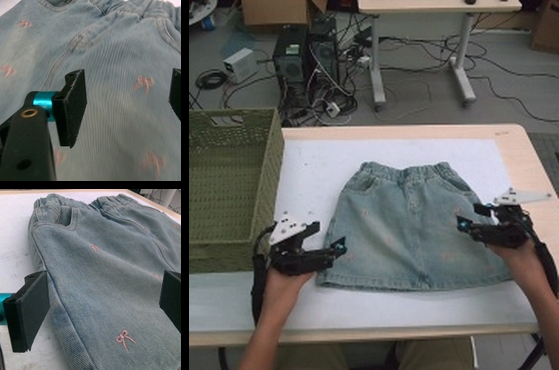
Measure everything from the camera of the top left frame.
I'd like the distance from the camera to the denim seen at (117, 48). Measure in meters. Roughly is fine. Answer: Depth: 0.19 meters.
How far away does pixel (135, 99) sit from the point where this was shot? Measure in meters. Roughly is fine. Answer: Around 0.16 meters.
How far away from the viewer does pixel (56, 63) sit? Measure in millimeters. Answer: Estimated at 206 millimeters.
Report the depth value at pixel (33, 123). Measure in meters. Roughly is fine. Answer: I'd estimate 0.07 meters.
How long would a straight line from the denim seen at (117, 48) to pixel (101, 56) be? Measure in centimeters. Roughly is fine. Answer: Close to 2 centimeters.
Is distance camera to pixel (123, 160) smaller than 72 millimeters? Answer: No
